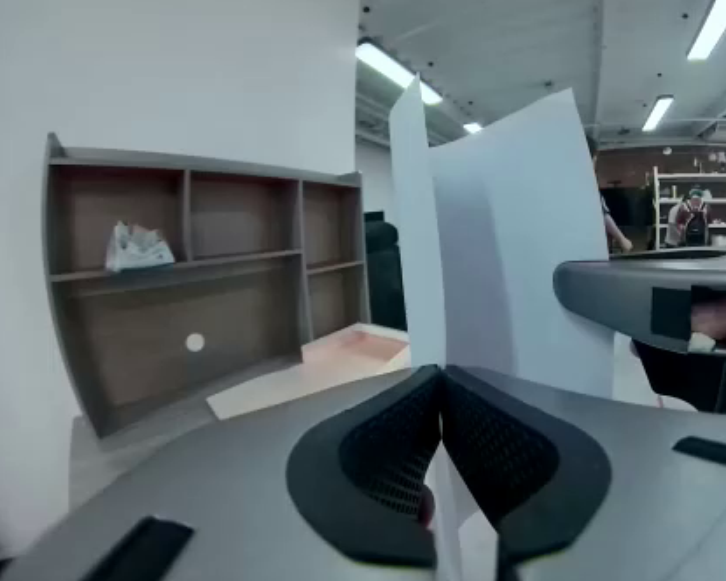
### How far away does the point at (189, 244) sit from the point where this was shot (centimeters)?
I'd estimate 58.0 cm.

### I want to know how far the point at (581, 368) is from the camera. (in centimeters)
That's 11.2 cm.

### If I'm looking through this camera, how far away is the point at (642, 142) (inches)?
That's 91.8 in.

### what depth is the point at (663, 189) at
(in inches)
Roughly 89.0 in from the viewpoint.

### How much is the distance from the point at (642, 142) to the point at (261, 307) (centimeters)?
Just about 564.7 cm.

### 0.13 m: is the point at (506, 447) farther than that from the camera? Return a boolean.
false

